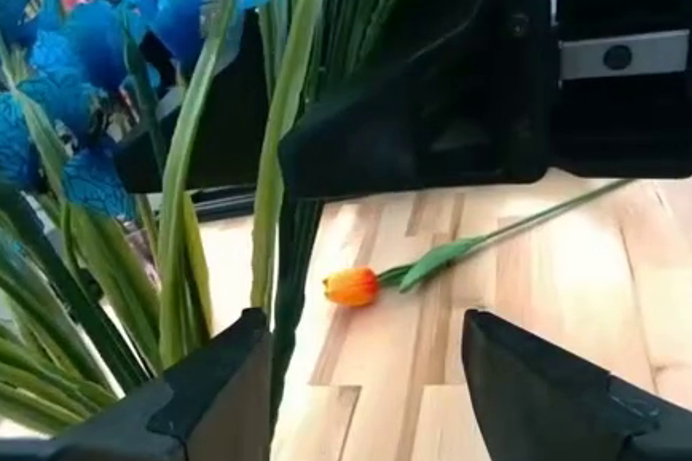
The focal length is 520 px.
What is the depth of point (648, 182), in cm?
44.7
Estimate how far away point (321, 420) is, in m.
0.347
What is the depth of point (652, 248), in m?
0.379
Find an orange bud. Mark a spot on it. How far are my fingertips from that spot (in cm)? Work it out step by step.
Where the fingertips would meet: pixel (370, 331), depth ~ 11.0 cm
Orange bud: pixel (351, 284), depth ~ 42.1 cm
Ahead = object depth - fingertip depth = 42.1 - 11.0 = 31.1 cm
Right of the fingertips ~ 1.4 cm
Down from the fingertips ~ 1.6 cm
Straight-line distance = sqrt(ahead**2 + right**2 + down**2) = sqrt(31.1**2 + 1.4**2 + 1.6**2) = 31.2 cm
